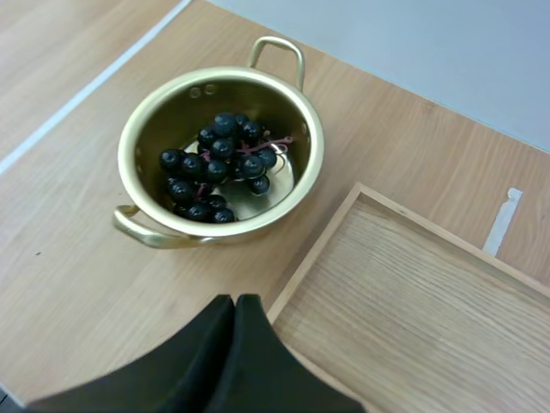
depth from camera for the spot at pixel x=355, y=366
Measure in cm.
28.1cm
Which is farther from the spot the photo was taken from, the spot at pixel x=485, y=135 or the spot at pixel x=464, y=331?
the spot at pixel x=485, y=135
How far does the spot at pixel x=96, y=327 lie from the point of view of this shot? Measure in cm.
30.8cm
From this vantage point, how far off is the spot at pixel x=58, y=108? Measure in cm.
41.3cm
The spot at pixel x=61, y=64 is it farther from camera than the spot at pixel x=78, y=354?
yes
